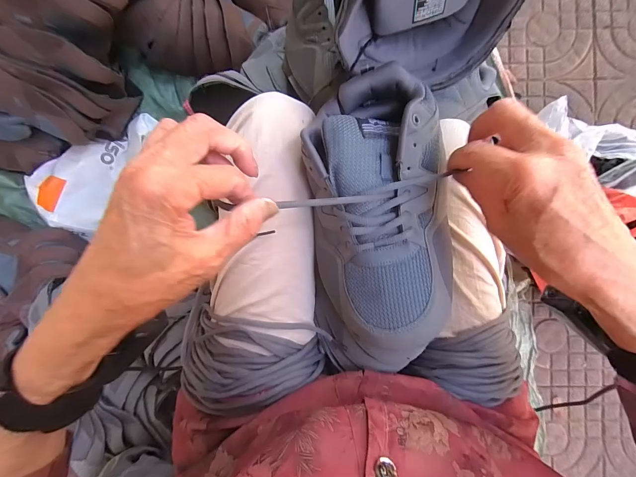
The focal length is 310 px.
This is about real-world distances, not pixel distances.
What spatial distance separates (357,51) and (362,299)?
23.9 cm

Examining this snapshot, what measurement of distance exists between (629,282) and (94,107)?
0.789m

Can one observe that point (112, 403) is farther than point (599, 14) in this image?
No

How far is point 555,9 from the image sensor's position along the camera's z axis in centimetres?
72.0

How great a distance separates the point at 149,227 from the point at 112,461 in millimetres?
639

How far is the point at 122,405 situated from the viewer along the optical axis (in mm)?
594

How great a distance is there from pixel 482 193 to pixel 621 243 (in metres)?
0.083

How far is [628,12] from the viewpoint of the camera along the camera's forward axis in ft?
2.337

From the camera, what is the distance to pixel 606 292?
0.183 m

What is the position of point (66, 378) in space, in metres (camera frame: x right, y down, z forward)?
(-0.138, 0.077, 0.168)

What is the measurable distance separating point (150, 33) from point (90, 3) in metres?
0.156

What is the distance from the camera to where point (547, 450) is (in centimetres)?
72.7

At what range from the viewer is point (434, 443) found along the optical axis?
216 mm

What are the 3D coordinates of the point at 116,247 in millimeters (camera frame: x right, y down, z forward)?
(-105, 5, 159)

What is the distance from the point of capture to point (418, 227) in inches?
10.17

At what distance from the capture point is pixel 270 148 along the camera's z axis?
287 mm

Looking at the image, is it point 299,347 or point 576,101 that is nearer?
point 299,347

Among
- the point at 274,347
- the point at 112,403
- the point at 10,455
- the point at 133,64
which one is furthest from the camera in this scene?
the point at 133,64

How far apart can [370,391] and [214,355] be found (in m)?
0.160

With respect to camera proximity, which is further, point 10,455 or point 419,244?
point 419,244

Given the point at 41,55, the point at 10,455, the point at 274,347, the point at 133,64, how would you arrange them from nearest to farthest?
the point at 10,455, the point at 274,347, the point at 41,55, the point at 133,64

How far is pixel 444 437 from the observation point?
22.0 centimetres

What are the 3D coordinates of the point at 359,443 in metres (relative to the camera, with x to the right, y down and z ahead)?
(0.028, 0.139, 0.208)
